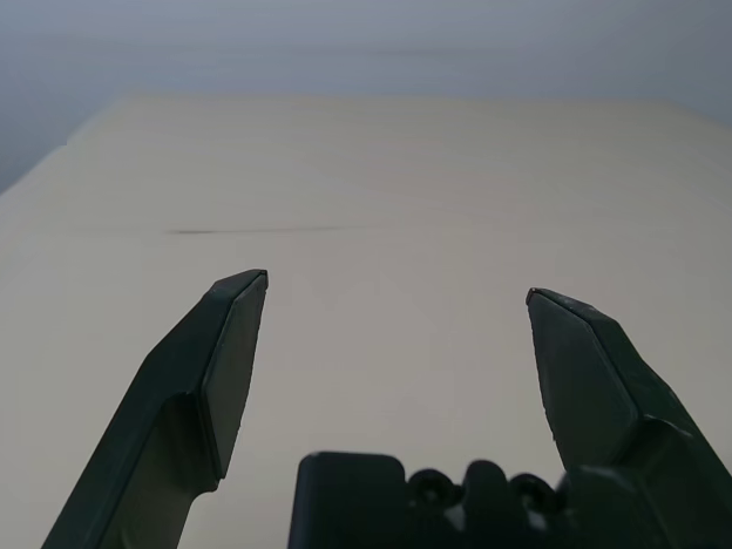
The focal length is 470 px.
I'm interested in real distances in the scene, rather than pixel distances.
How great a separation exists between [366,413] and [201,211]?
0.305 metres

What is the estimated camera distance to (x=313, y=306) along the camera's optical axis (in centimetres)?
33.3

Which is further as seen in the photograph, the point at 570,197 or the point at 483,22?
the point at 483,22

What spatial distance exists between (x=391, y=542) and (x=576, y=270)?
35.9cm

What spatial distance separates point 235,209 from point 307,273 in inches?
5.78

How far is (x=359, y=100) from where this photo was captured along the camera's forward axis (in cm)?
83.3

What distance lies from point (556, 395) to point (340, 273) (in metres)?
0.276

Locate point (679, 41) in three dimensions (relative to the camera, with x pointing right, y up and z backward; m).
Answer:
(0.516, 0.384, -0.761)

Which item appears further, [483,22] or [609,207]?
[483,22]

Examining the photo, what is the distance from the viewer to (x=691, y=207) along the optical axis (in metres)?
0.470

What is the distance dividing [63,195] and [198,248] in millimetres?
219

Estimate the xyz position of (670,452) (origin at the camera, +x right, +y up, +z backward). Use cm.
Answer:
(4.7, -2.8, -7.1)

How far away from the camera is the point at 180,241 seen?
0.416 meters

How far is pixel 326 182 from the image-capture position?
524 mm

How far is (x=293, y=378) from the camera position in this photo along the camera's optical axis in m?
0.273

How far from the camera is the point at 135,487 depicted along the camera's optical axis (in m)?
0.065

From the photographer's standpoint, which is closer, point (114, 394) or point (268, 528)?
point (268, 528)

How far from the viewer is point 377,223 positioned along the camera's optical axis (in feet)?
1.453

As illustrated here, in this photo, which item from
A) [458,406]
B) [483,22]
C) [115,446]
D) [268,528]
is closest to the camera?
[115,446]

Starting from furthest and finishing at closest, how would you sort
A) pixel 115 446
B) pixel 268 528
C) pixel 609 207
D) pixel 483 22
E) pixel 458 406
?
pixel 483 22
pixel 609 207
pixel 458 406
pixel 268 528
pixel 115 446

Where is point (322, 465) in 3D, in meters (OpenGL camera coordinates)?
(-0.006, -0.025, -0.061)

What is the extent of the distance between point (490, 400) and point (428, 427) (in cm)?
4.1

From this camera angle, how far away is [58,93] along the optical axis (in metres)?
0.808
